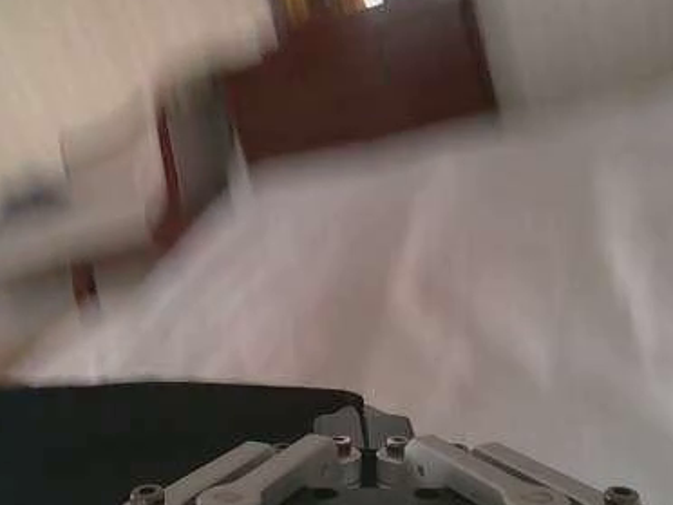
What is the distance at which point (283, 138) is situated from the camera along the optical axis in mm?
3078

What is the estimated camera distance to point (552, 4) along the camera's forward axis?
3078mm

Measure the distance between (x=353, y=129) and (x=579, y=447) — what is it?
253.6 centimetres

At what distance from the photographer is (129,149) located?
3.608 metres

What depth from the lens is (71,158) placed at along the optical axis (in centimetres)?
371.8

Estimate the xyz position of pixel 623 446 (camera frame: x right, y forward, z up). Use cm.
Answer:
(22.0, 54.4, -14.9)

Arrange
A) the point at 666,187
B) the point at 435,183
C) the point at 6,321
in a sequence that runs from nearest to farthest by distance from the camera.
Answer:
the point at 666,187 < the point at 435,183 < the point at 6,321

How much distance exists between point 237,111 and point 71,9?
1135mm

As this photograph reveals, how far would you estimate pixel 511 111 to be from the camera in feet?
10.704

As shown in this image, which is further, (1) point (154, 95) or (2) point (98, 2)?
(2) point (98, 2)

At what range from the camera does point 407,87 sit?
2.894m

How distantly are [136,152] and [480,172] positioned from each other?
2718 mm

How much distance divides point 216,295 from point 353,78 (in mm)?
2031

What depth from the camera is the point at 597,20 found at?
10.060 feet

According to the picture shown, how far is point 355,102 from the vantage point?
295.4 cm

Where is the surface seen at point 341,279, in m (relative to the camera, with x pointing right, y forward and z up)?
(0.005, 0.970, -0.037)

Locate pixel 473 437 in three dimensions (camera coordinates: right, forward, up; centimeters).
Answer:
(11.4, 59.4, -15.5)

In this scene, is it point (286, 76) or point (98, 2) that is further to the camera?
point (98, 2)

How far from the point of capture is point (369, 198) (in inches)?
49.63

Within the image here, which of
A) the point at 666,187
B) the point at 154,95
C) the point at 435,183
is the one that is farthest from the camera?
the point at 154,95

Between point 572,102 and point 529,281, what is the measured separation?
8.600 feet

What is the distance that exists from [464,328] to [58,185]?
345.6 centimetres

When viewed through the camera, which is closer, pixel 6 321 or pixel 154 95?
pixel 154 95
